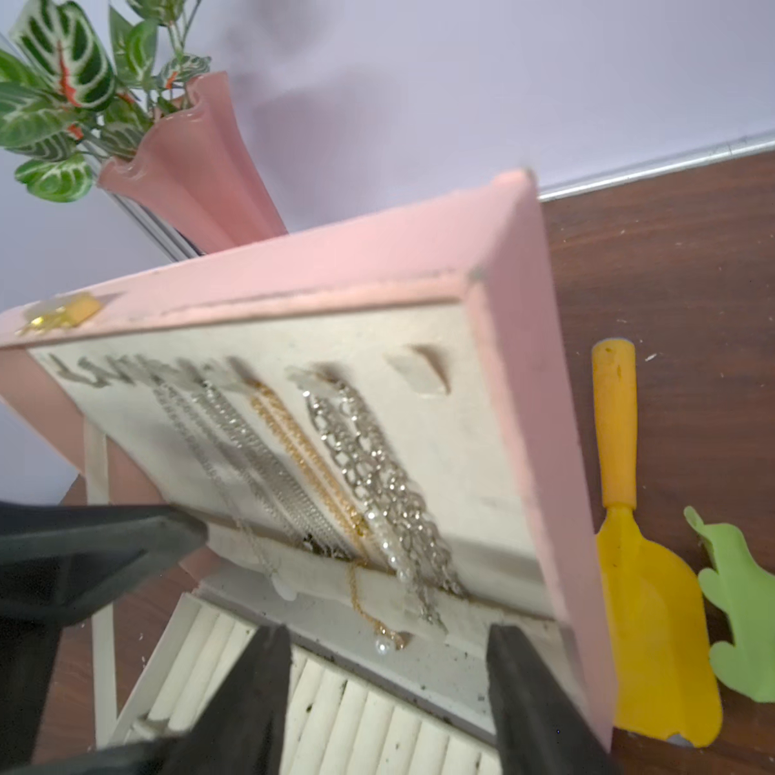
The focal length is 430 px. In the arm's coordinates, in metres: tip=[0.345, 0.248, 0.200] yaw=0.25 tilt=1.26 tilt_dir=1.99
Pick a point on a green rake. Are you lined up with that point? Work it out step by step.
Green rake: pixel (755, 605)
Where the gripper would land if lowered straight down: (544, 745)
Offset right in the image ≈ 0.108 m
Offset up in the image ≈ 0.044 m
Image right, in the arm's axes = (cos(yaw), sin(yaw)) = (cos(0.25), sin(0.25)) = (0.969, 0.247)
Image up, in the arm's axes = (-sin(yaw), cos(yaw)) = (-0.247, 0.969)
Move = offset right × image right + offset up × image up = 0.108 × (0.969, 0.247) + 0.044 × (-0.247, 0.969) = (0.094, 0.069) m
New position = tip + move = (0.345, 0.248) + (0.094, 0.069) = (0.439, 0.317) m
Length of the move = √(0.094² + 0.069²) = 0.117 m
Lined up (within 0.02 m)? 0.117 ≥ 0.02, so no
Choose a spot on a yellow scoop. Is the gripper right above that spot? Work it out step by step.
Yellow scoop: pixel (635, 571)
Where the gripper would land if lowered straight down: (544, 745)
Offset right in the image ≈ 0.066 m
Offset up in the image ≈ 0.065 m
Image right, in the arm's axes = (cos(yaw), sin(yaw)) = (cos(0.25), sin(0.25)) = (0.969, 0.247)
Image up, in the arm's axes = (-sin(yaw), cos(yaw)) = (-0.247, 0.969)
Move = offset right × image right + offset up × image up = 0.066 × (0.969, 0.247) + 0.065 × (-0.247, 0.969) = (0.048, 0.079) m
New position = tip + move = (0.345, 0.248) + (0.048, 0.079) = (0.393, 0.327) m
Length of the move = √(0.048² + 0.079²) = 0.092 m
Lined up (within 0.02 m)? 0.092 ≥ 0.02, so no
